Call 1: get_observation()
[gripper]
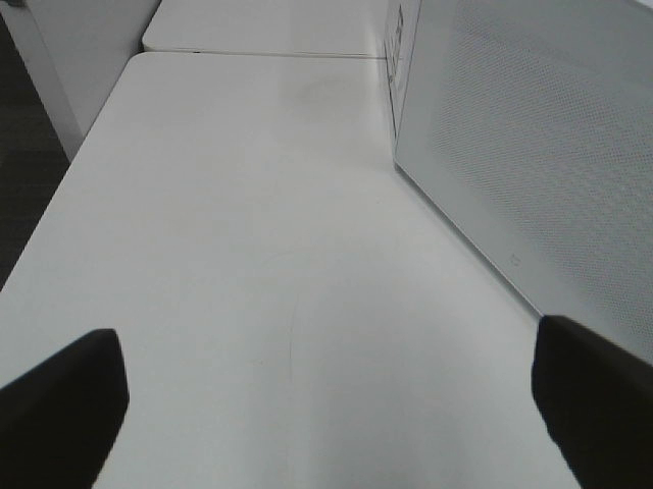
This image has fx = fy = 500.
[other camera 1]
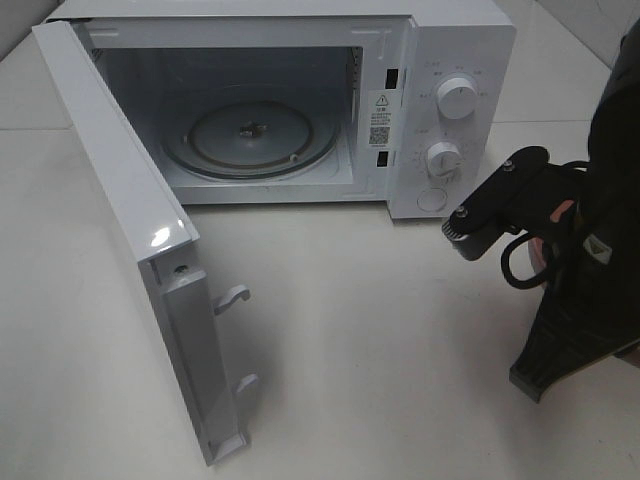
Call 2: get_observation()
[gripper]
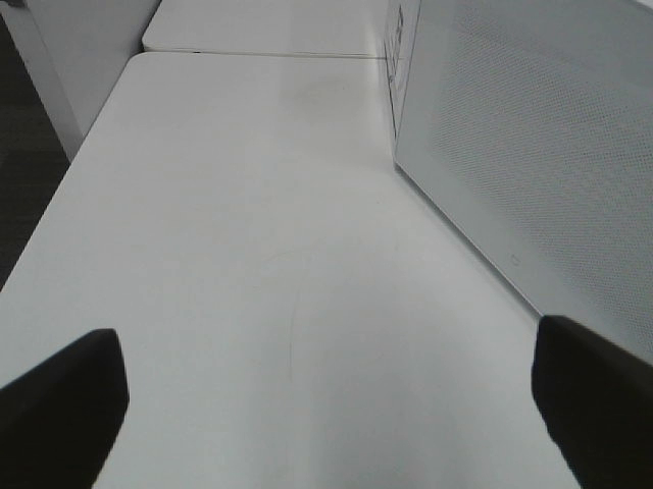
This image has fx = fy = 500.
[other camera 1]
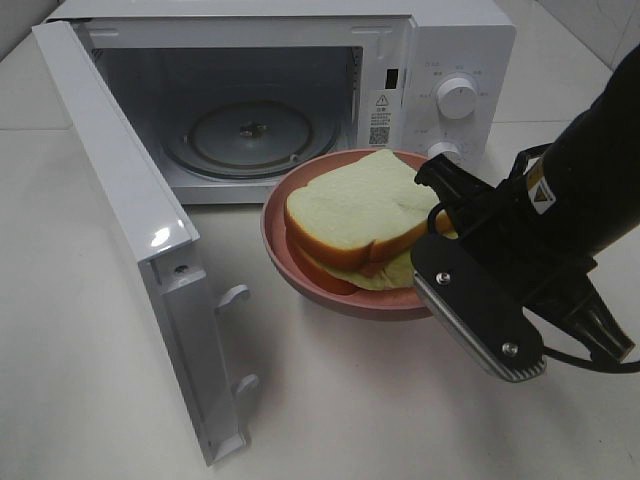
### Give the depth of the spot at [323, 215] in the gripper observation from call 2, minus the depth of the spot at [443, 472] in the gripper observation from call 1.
0.160 meters.

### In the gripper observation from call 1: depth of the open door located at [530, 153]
0.361 meters.

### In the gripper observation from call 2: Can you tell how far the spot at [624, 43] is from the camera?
0.275 meters.

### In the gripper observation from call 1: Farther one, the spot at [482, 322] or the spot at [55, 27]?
The spot at [55, 27].

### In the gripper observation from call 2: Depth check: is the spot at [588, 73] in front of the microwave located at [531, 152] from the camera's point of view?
Yes.

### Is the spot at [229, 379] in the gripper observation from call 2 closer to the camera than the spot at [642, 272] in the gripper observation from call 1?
No.

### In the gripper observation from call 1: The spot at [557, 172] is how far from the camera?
0.347 meters.

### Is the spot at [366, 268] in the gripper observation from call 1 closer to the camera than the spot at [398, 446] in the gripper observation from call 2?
No.

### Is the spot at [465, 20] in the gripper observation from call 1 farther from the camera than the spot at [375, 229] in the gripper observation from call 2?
No.

